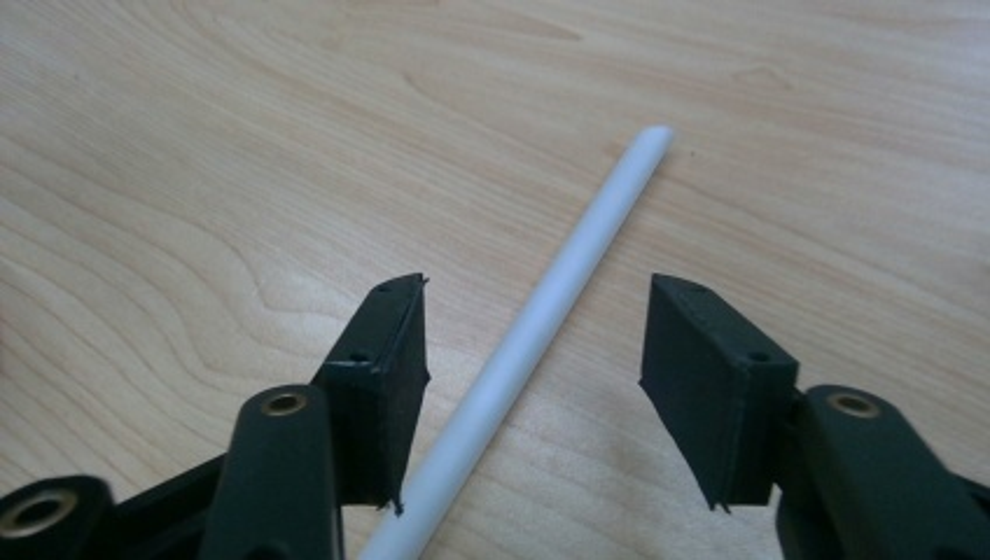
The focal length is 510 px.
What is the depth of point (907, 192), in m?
0.16
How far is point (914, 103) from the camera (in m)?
0.18
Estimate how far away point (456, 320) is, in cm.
15.4
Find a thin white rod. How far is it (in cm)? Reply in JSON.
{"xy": [538, 327], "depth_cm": 14.3}
